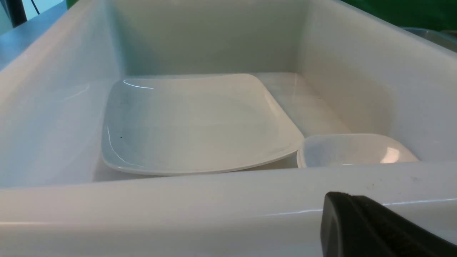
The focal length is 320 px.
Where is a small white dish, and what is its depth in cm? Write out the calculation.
Pixel: (341, 149)
Edge pixels: (297, 152), (403, 146)
Size in pixels = sqrt((403 - 297)^2 + (152 - 146)^2) = 106 px
Real size ≈ 11.6 cm
Depth = focal length * real size / size in pixels = 320 * 11.6 / 106 = 35.0 cm
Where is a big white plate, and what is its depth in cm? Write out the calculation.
Pixel: (207, 124)
Edge pixels: (103, 128), (291, 121)
Size in pixels = sqrt((291 - 103)^2 + (128 - 121)^2) = 188 px
Real size ≈ 24.5 cm
Depth = focal length * real size / size in pixels = 320 * 24.5 / 188 = 41.7 cm
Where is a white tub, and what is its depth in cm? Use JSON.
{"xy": [362, 79], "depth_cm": 43.0}
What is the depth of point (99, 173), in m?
0.348
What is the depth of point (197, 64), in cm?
58.6
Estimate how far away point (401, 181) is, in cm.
14.0
